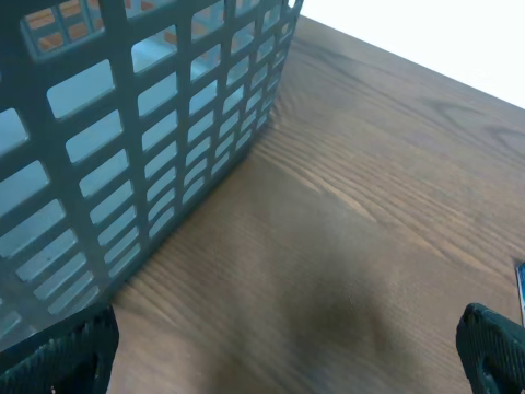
[request] Looking at this photo, what's the depth of the basket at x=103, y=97 in mm? A rough figure will do.
[reply] 132 mm.
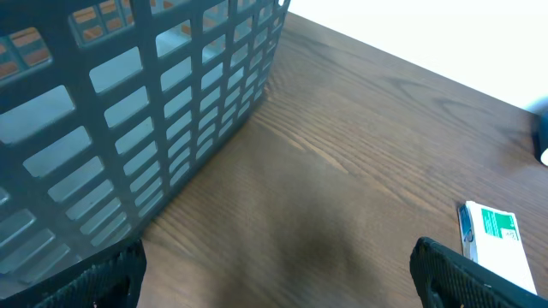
[request] Looking at this photo, what's the depth of the basket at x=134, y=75 in mm? A rough figure will do.
[reply] 132 mm.
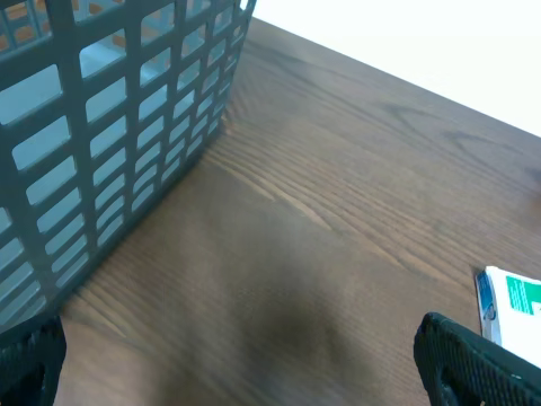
[request] Looking at this photo, what's the depth of the white-and-green carton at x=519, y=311 in mm? A rough figure will do.
[reply] 297 mm.
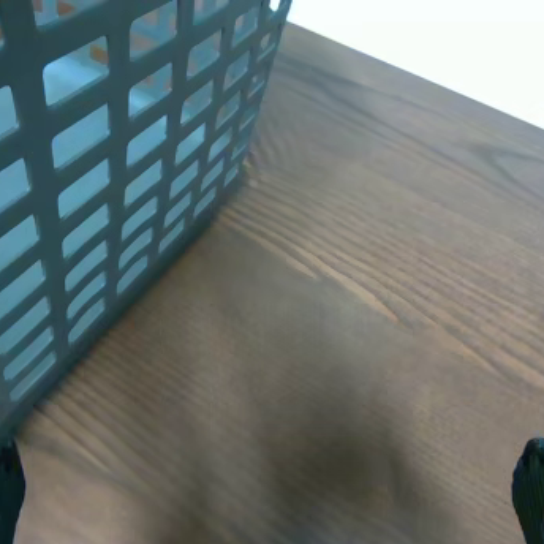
[request] Looking at this photo, what's the depth of the basket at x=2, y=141 in mm? A rough figure will do.
[reply] 132 mm.
